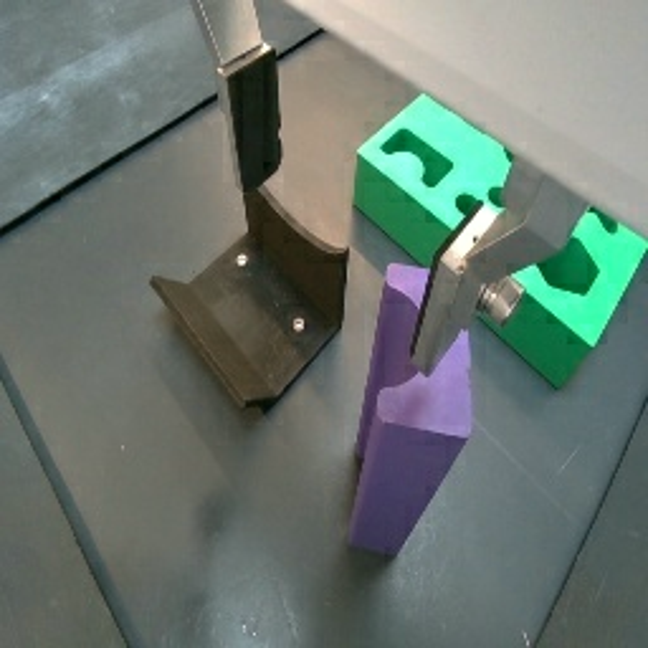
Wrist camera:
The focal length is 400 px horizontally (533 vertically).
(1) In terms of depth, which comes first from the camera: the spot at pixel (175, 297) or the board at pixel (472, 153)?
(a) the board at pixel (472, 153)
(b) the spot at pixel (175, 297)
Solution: b
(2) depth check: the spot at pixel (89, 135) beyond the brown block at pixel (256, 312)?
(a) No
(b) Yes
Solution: b
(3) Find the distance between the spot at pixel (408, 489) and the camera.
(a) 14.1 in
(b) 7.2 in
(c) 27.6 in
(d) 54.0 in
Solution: b
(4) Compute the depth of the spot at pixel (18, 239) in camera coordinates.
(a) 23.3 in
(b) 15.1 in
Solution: b
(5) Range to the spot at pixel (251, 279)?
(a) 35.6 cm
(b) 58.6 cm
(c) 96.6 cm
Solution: a
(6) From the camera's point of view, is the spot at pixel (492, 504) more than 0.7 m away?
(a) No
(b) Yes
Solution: a
